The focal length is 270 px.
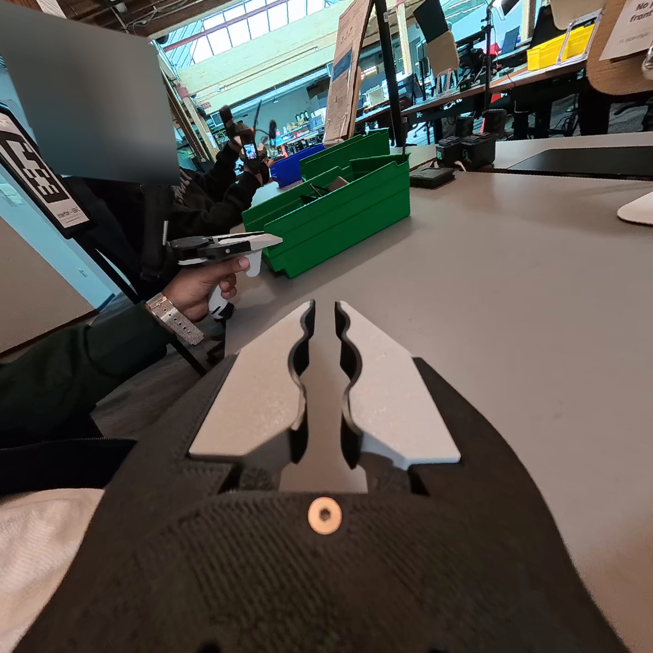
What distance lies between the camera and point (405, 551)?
0.150 ft

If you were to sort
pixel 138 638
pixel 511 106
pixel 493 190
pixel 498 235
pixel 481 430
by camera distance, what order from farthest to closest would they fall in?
pixel 511 106 > pixel 493 190 > pixel 498 235 > pixel 481 430 > pixel 138 638

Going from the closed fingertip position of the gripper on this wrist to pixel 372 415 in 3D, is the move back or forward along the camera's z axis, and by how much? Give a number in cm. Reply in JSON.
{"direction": "back", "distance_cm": 7.9}

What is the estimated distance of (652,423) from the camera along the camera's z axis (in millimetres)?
156

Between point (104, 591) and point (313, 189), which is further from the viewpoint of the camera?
point (313, 189)

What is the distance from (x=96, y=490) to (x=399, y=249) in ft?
1.489

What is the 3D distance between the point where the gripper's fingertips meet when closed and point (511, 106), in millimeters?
2613

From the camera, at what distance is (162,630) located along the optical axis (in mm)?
38

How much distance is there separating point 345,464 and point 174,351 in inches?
85.06

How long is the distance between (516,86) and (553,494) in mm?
2358

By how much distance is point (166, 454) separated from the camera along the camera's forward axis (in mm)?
64

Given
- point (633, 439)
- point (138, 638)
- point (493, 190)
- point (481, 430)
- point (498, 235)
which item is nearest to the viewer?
point (138, 638)

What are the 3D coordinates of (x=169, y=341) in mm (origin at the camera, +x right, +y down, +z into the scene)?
(-228, 22, 400)

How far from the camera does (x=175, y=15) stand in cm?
433.9

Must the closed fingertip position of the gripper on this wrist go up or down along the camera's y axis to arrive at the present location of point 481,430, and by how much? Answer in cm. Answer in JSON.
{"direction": "down", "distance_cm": 4.1}

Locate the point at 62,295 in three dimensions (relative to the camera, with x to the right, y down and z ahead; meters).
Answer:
(-3.243, -0.382, 3.360)

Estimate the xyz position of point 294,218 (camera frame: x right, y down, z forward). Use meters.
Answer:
(-0.049, -0.166, 0.421)

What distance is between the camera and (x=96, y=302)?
11.985 ft

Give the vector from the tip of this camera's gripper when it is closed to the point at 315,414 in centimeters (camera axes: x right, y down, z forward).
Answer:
(-1.0, 9.2, 8.9)

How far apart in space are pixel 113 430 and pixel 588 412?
6.574 feet

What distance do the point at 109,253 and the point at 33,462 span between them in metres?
1.024

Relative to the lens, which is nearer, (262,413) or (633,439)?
(262,413)

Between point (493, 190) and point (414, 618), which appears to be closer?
point (414, 618)

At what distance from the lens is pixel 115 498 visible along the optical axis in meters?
0.056

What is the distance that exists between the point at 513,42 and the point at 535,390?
776.5cm

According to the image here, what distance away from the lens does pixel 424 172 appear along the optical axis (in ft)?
2.092

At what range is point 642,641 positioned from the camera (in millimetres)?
106
